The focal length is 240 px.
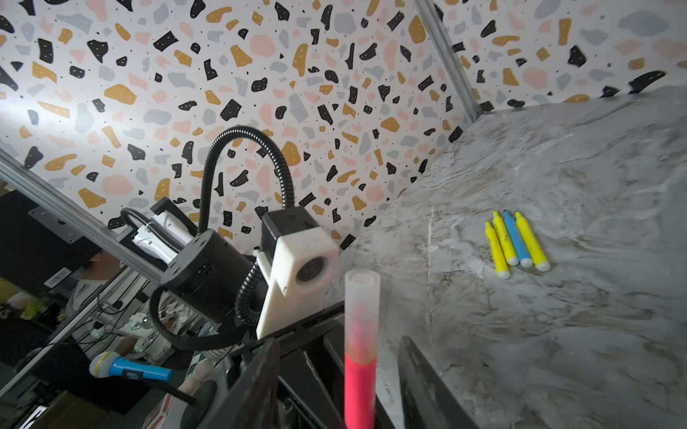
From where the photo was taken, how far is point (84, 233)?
589mm

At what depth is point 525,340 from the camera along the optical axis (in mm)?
300

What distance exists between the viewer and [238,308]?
0.596 feet

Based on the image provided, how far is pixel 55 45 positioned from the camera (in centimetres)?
52.9

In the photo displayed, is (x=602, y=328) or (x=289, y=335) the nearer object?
(x=289, y=335)

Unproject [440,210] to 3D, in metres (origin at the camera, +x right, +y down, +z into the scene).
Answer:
(0.242, -0.003, 0.572)

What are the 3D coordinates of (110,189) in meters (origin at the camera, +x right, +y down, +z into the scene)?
(-0.577, -0.054, 0.609)

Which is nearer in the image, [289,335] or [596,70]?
[289,335]

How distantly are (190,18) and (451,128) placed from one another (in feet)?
2.590

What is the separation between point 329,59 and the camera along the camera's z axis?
26.50 inches

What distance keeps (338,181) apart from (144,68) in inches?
21.64

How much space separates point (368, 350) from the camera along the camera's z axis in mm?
107

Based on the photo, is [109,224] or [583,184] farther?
[109,224]

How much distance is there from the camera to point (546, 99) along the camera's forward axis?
23.76 inches

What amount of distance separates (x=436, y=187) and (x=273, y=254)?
592mm

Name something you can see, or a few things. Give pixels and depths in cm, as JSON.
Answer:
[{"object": "table", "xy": [557, 353], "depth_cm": 27.4}, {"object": "blue pen", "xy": [516, 240], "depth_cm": 38.4}]

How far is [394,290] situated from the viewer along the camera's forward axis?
49.6 centimetres

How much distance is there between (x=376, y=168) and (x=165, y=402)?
0.872 m
